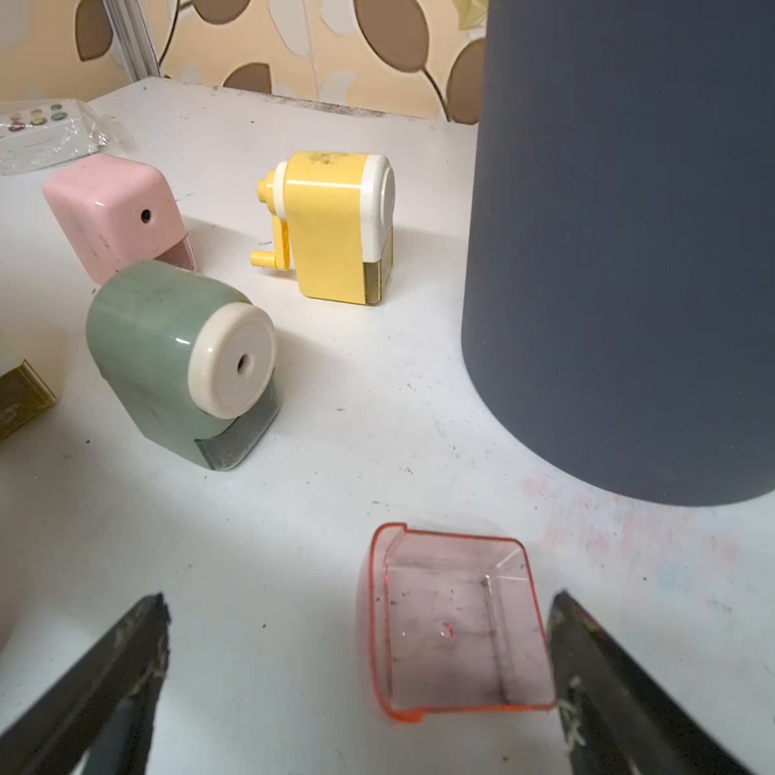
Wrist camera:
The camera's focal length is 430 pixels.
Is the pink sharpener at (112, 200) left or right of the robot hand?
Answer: Looks like left.
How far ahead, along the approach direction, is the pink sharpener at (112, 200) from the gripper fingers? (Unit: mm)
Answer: Roughly 223 mm.
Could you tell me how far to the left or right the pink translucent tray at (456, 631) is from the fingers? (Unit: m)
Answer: 0.040 m right.
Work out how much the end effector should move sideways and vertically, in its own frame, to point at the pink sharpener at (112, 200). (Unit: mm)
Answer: It's 155 mm left and 61 mm up in the gripper's frame.
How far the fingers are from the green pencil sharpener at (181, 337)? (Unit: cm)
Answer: It measures 12.8 cm.
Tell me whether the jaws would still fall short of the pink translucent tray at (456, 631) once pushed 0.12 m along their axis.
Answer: no
